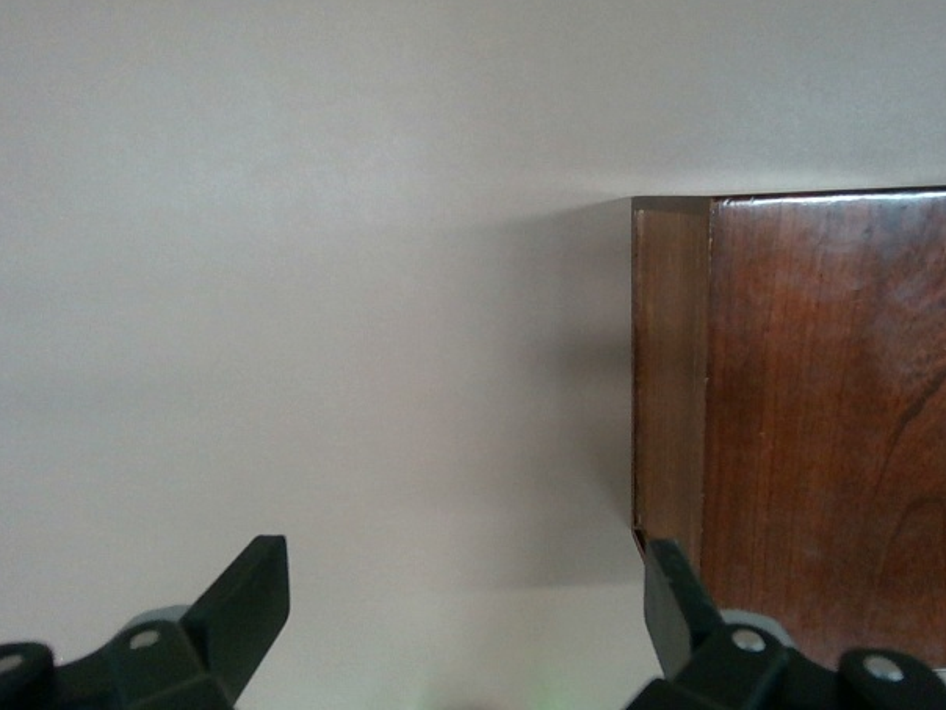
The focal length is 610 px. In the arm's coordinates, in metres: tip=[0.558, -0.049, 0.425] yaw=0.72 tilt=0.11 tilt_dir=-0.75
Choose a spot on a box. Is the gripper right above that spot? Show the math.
Box: at (827, 428)
Going straight down, the gripper lands at: (488, 318)
Error right in the picture ~ 0.223 m
Error up in the picture ~ -0.044 m
Picture right, in the arm's axes = (cos(yaw), sin(yaw)) = (cos(0.72), sin(0.72)) = (0.752, 0.659)
Picture up, in the arm's axes = (-sin(yaw), cos(yaw)) = (-0.659, 0.752)
Move = error right * picture right + error up * picture up = 0.223 * (0.752, 0.659) + (-0.044) * (-0.659, 0.752) = (0.197, 0.114) m
Target = tip + move = (0.558, -0.049) + (0.197, 0.114) = (0.755, 0.065) m
Length of the move = sqrt(0.197**2 + 0.114**2) = 0.228 m
Lined up (within 0.02 m)? 0.228 >= 0.02, so no
